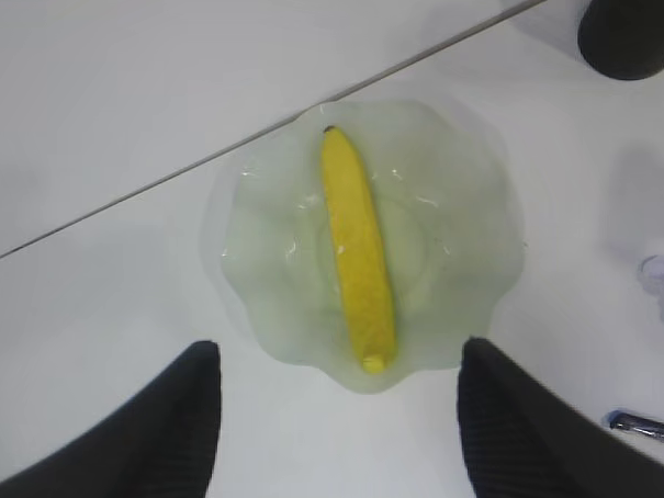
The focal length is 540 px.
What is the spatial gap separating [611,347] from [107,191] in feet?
1.447

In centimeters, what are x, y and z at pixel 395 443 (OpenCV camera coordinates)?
(4.8, 14.8, 41.7)

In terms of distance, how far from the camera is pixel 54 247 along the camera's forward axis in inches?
19.29

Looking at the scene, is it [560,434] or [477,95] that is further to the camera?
[477,95]

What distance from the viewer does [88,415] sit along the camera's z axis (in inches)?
17.93

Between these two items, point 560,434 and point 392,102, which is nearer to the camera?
point 560,434

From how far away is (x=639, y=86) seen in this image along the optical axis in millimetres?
444

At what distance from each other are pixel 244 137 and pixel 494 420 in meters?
0.424

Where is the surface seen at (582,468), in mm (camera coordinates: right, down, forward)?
(33, 29, 72)

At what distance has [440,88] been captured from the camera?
0.468 meters

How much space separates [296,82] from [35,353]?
33.1cm

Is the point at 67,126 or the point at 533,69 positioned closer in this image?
the point at 533,69

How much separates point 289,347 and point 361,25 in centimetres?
29.8

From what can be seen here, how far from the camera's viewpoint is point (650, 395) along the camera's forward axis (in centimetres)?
39.9

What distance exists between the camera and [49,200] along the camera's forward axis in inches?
19.72

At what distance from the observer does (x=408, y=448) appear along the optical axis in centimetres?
41.5

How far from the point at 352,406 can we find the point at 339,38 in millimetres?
322

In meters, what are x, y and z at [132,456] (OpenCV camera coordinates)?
(-0.027, 0.028, 0.075)

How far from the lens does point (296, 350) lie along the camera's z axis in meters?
0.391

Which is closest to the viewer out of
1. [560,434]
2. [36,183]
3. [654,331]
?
[560,434]

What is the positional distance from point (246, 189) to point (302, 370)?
15.1cm

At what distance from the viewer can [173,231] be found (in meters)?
0.477

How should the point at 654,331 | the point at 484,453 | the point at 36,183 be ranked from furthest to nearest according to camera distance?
the point at 36,183
the point at 654,331
the point at 484,453
